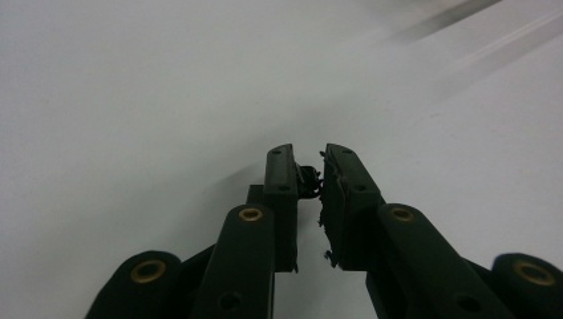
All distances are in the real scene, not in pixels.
As the crow flies, point 315,57 to point 47,190 is 5.8 inches.
Comparing point 47,190 with point 299,44, the nearer to the camera is point 47,190.
Along the camera's viewing axis, point 315,57 is 6.4 inches out.
Of point 534,20 and point 294,205, the shallower in depth is point 294,205.
